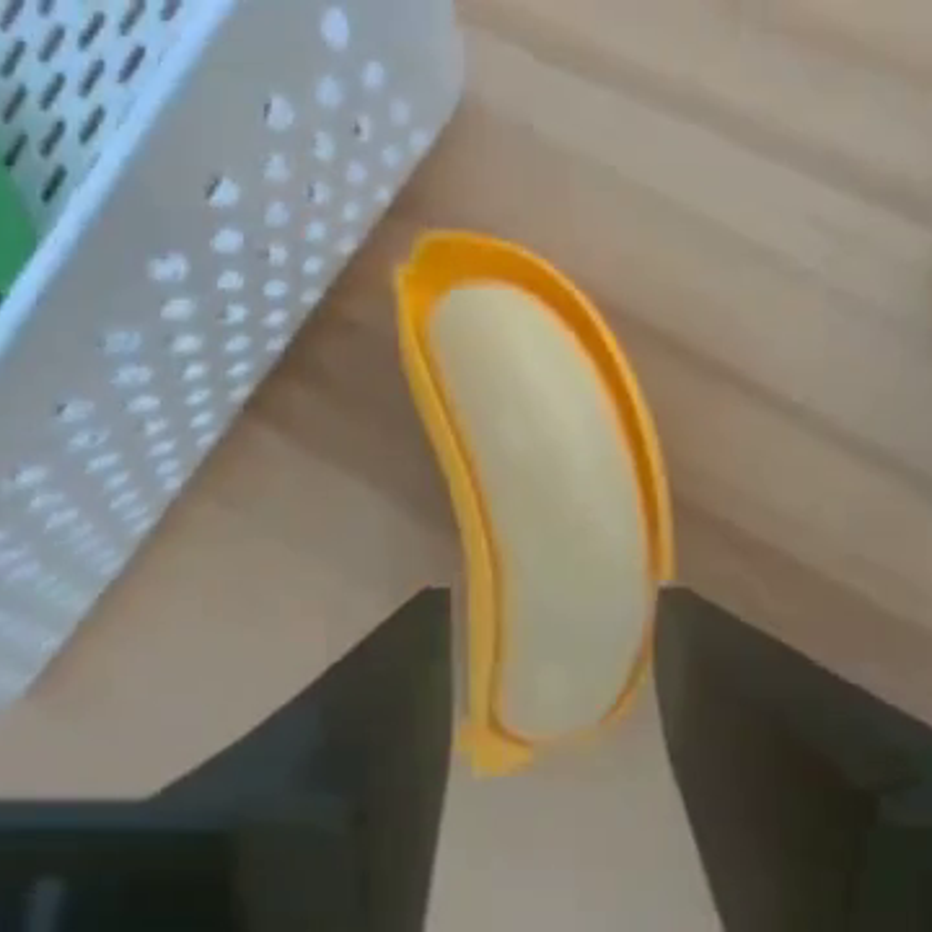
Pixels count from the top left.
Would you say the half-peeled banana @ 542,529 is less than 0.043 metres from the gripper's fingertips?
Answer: Yes
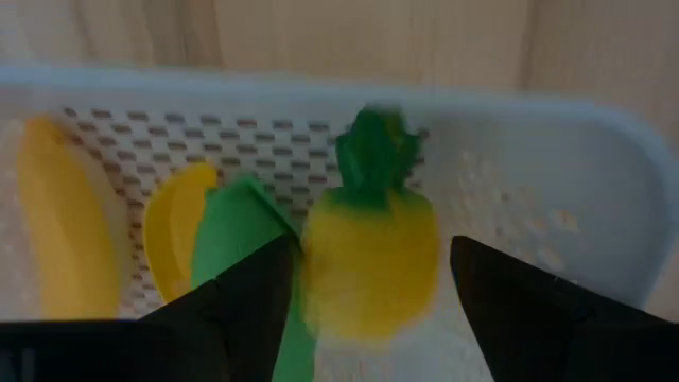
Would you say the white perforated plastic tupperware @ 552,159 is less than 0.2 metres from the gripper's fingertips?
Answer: Yes
